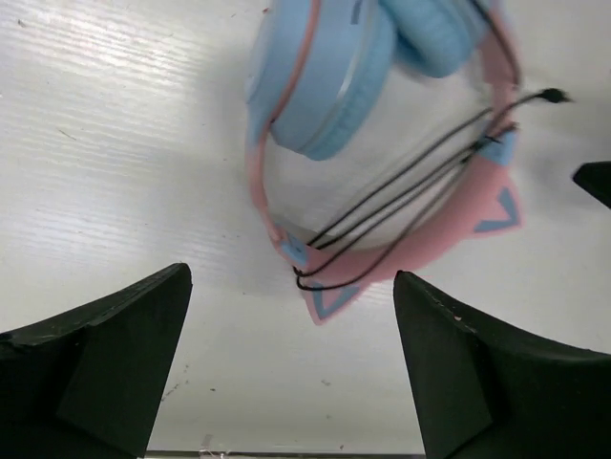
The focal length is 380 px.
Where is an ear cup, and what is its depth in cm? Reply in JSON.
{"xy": [357, 102], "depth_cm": 16.7}
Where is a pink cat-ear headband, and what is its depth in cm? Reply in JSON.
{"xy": [323, 53], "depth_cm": 15.7}
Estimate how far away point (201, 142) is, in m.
0.232
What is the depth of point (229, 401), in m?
0.309
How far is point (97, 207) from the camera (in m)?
0.233
